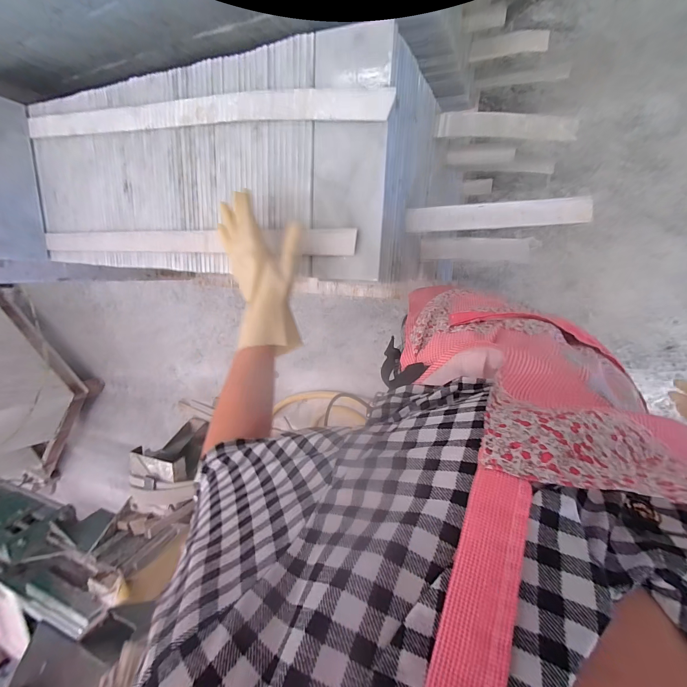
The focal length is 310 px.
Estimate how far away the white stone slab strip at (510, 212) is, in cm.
46.8
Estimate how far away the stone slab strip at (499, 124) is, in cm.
53.2
